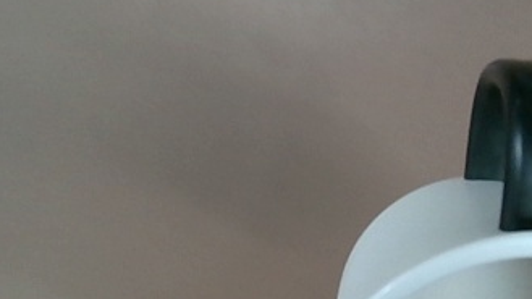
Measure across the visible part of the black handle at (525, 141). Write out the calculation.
Actual size: about 3.5 cm
Edges: (520, 228), (530, 61)
Size in pixels = sqrt((530 - 520)^2 + (228 - 61)^2) = 167 px
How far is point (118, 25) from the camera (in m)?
0.49
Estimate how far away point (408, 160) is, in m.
0.45
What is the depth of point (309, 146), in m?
0.46
